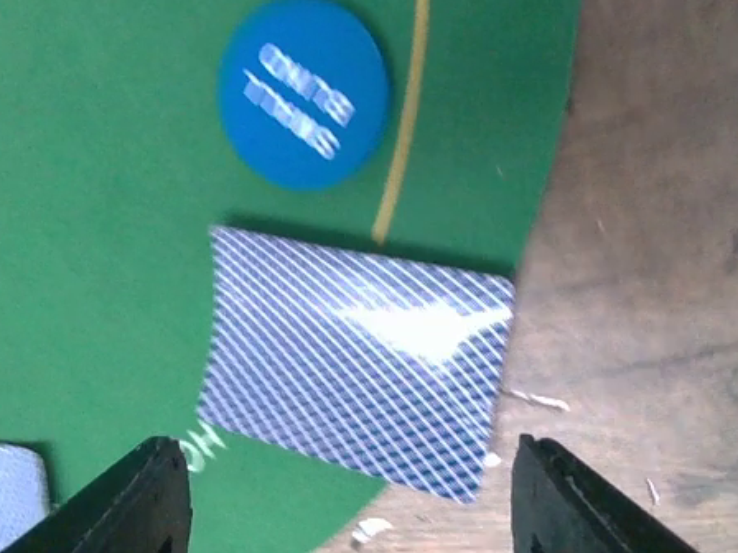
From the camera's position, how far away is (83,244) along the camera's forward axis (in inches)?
8.14

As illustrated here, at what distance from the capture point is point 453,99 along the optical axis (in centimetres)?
15.8

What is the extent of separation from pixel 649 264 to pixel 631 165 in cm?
2.4

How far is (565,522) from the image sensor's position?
0.079 m

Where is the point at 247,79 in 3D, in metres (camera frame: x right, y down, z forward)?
(-0.033, -0.053, 0.170)

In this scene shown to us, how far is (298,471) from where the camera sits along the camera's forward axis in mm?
198

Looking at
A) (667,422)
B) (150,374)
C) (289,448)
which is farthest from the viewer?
(150,374)

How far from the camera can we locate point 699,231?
14.7 cm

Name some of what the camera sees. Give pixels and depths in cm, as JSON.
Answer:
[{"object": "blue disc", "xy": [307, 94], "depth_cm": 16.6}, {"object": "face-down card", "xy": [359, 361], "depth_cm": 17.8}]

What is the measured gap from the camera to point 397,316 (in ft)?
0.561

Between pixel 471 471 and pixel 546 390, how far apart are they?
29 millimetres

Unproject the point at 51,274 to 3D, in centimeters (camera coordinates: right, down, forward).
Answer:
(-10.8, -0.1, 21.4)

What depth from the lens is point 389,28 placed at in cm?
15.8

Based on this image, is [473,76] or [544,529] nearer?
[544,529]

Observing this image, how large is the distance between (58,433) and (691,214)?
21.5 cm

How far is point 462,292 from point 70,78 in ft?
0.451

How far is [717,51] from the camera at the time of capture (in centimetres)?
13.8

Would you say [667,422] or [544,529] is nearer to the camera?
[544,529]
